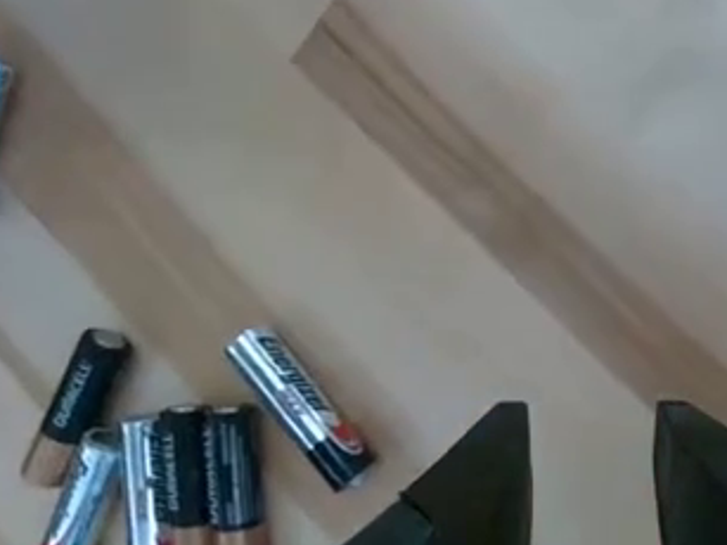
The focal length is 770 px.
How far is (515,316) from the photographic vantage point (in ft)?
0.632

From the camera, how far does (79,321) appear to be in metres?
0.252

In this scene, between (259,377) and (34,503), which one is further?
(34,503)

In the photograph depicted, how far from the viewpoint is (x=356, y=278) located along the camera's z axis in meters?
0.212

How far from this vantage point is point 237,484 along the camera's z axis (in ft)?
0.710

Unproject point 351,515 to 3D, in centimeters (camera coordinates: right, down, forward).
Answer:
(-0.3, 6.7, 21.4)

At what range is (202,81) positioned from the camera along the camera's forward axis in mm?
231

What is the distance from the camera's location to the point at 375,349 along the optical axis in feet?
0.689

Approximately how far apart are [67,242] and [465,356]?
0.129 meters

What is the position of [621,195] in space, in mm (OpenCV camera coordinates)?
(62, -19, 180)

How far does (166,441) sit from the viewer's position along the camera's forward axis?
0.734 ft

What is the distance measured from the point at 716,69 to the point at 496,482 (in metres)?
0.134

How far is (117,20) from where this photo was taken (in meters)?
0.243

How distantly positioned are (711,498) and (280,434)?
0.162 meters

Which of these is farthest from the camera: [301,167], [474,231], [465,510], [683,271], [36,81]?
[36,81]

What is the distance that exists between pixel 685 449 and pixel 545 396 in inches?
4.26

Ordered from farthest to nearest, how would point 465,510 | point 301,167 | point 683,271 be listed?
point 301,167 > point 683,271 > point 465,510

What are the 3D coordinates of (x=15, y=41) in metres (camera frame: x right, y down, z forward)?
(-0.102, -0.069, 0.259)

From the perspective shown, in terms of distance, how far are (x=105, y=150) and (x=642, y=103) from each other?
0.156 m

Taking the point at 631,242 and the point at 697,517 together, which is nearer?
the point at 697,517

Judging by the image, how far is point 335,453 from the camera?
20.4 cm

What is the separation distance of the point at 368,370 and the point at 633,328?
2.83 inches

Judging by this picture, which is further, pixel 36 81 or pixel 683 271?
pixel 36 81
